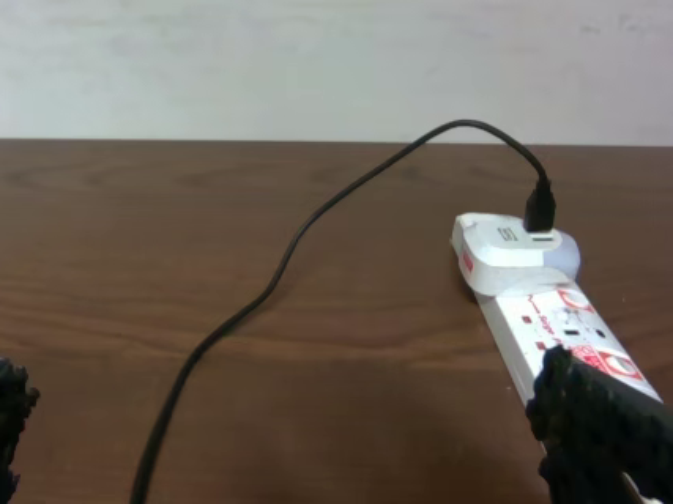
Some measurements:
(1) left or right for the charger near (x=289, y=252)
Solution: right
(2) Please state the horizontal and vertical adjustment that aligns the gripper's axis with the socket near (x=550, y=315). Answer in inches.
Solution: right 7 inches, down 5 inches
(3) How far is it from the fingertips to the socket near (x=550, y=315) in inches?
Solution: 11 inches
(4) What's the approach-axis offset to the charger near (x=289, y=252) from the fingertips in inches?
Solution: 12 inches
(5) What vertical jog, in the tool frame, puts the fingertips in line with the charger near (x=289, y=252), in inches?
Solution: down 5 inches
